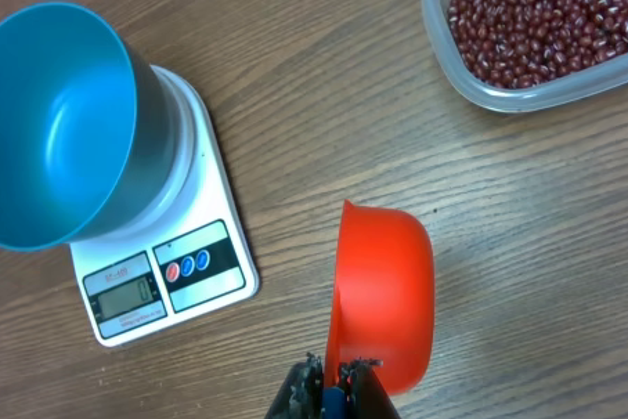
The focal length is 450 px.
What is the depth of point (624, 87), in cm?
29.2
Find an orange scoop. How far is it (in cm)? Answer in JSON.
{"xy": [382, 304], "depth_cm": 12.5}
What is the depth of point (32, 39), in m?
0.322
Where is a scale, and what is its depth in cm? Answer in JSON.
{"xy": [166, 268], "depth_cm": 35.4}
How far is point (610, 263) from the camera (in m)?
0.285
